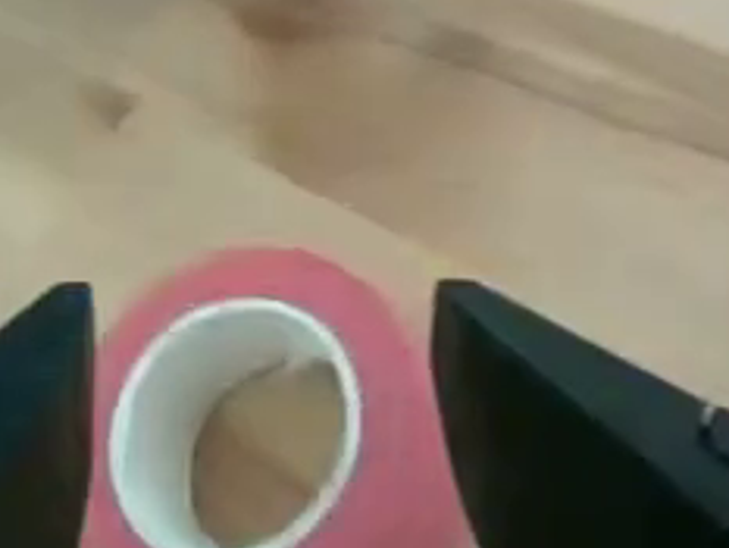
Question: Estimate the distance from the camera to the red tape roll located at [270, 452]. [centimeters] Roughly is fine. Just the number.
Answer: 18

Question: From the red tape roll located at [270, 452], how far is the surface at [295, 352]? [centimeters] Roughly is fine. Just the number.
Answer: 2

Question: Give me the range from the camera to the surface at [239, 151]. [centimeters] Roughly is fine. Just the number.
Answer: 21

